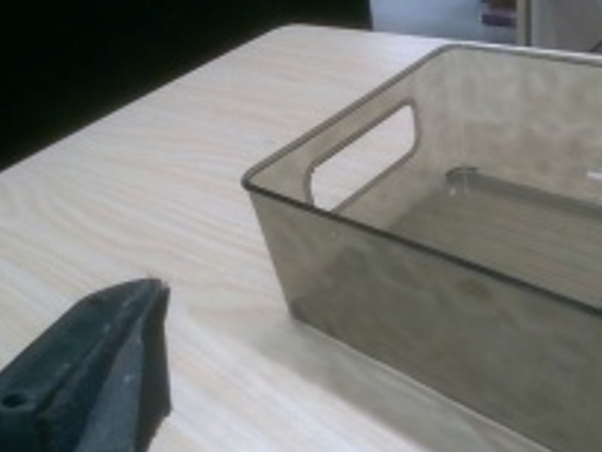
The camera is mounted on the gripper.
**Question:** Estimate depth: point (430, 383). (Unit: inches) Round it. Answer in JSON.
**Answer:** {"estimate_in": 10}

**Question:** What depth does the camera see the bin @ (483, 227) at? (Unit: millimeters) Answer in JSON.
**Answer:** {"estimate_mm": 332}

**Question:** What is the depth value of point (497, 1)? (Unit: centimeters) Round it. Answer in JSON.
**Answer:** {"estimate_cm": 238}

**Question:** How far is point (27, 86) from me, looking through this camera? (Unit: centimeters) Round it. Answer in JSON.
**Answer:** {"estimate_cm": 112}

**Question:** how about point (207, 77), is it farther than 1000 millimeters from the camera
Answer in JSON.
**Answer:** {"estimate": false}

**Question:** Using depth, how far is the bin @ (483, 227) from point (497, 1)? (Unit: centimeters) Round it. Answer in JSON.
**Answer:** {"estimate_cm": 230}

